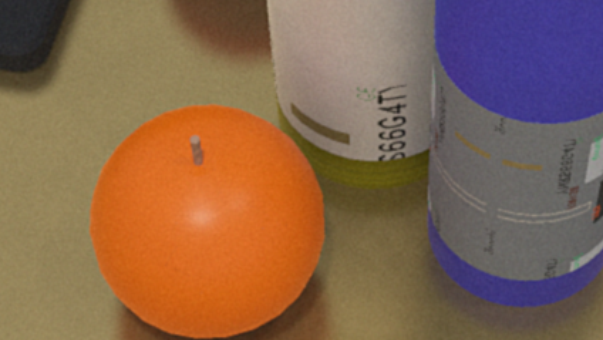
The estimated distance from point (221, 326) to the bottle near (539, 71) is 12 cm.
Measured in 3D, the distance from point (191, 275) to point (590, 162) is 10 cm.
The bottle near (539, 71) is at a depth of 41 cm.
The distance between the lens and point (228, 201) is 45 cm.
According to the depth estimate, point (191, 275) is 45 cm from the camera.
